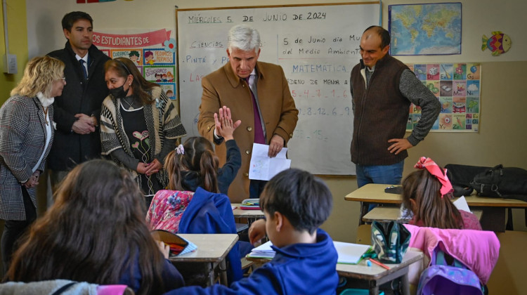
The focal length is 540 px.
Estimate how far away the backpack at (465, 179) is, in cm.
365.4
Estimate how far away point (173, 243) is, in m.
2.078
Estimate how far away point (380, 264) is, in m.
1.917
